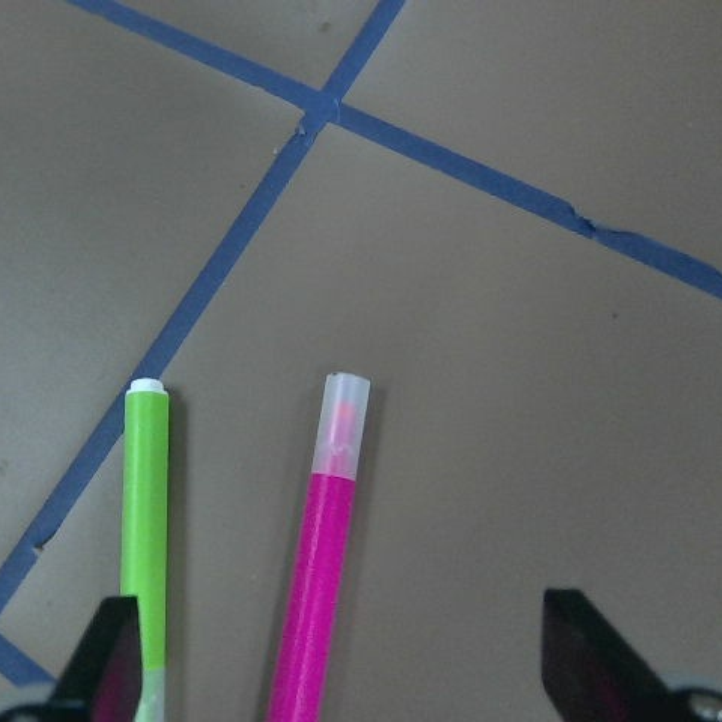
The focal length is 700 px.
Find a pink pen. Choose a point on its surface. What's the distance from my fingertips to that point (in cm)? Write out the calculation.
Where the fingertips would meet: at (337, 613), depth ≈ 16.0 cm
Pink pen: at (318, 570), depth ≈ 22.8 cm
Forward = object depth - fingertip depth = 22.8 - 16.0 = 6.8 cm
Right of the fingertips ≈ -0.1 cm
Down from the fingertips ≈ 1.1 cm
Total distance = √(forward² + right² + down²) = √(6.8² + (-0.1)² + 1.1²) = 6.9 cm
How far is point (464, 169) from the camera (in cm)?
26.7
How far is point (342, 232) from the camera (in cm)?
26.9
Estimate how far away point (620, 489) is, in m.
0.23
